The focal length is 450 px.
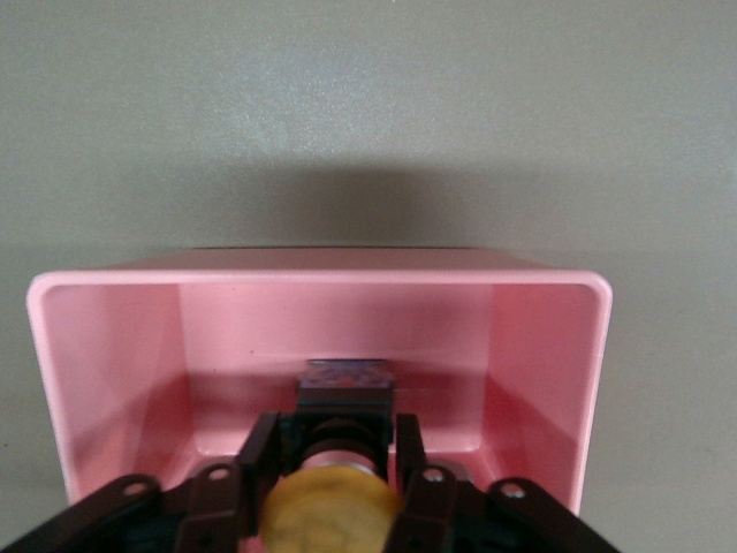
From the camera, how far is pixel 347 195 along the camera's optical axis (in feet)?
0.57

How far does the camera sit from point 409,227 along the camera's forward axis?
17.8cm

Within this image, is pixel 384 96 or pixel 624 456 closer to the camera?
pixel 384 96

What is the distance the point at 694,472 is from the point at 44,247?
308 mm

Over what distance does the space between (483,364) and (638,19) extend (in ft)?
0.48

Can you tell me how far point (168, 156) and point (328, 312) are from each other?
0.09 m

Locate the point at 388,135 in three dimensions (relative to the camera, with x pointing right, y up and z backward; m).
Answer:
(0.007, 0.054, -0.170)

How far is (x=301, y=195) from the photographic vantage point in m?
0.17

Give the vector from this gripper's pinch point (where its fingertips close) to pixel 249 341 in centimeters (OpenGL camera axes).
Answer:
(-4.0, 3.4, -2.0)

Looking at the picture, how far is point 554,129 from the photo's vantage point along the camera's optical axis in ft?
0.56

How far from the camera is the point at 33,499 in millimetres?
201

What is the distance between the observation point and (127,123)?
16.5cm

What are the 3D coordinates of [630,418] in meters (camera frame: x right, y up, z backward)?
(0.120, -0.065, -0.205)

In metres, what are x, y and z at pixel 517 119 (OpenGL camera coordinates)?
(0.056, 0.061, -0.170)

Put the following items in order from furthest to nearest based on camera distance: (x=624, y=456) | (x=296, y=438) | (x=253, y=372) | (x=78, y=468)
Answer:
(x=624, y=456), (x=253, y=372), (x=296, y=438), (x=78, y=468)

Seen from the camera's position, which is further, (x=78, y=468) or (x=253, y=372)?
(x=253, y=372)

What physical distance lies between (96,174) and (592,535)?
0.636ft

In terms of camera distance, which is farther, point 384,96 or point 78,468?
point 384,96

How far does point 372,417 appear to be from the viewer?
14.7 cm

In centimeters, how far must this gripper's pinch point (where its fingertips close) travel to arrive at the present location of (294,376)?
3.8

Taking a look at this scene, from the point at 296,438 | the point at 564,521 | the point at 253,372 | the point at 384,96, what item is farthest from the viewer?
the point at 253,372

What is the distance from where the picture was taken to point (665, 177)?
0.18m

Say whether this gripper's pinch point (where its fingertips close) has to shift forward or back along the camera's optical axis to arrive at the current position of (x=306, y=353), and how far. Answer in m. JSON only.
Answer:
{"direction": "forward", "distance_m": 0.023}

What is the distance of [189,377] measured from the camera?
0.608 ft

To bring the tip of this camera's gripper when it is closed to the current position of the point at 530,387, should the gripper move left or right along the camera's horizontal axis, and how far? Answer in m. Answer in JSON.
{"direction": "right", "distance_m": 0.066}

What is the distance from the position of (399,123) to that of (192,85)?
0.254 feet

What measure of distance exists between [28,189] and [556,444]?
210 millimetres
